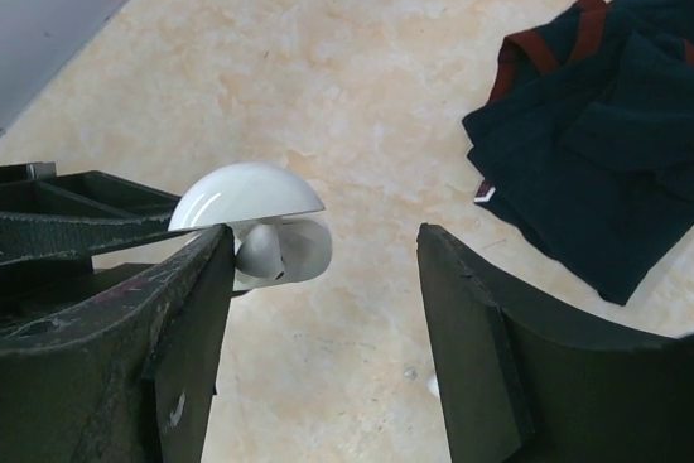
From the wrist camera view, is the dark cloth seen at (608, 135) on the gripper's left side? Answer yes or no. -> No
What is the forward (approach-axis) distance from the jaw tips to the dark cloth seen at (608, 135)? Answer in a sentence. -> The gripper's remaining advance to be level with the dark cloth seen at (608, 135) is 150 millimeters.
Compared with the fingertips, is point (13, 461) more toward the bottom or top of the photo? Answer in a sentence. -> Point (13, 461) is nearer the bottom of the photo than the fingertips.
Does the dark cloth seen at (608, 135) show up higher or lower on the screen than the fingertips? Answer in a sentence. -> In the image, the dark cloth seen at (608, 135) appears higher than the fingertips.
